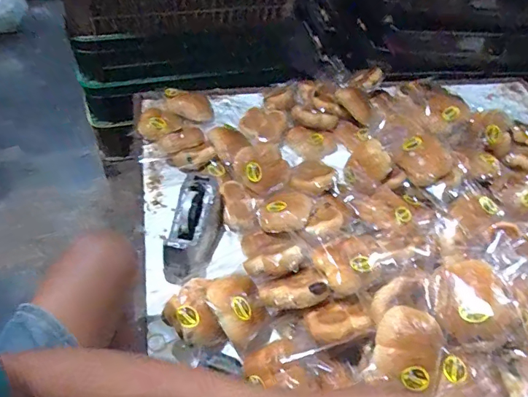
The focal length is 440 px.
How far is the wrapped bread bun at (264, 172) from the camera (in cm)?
95.8
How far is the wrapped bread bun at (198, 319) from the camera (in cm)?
75.7
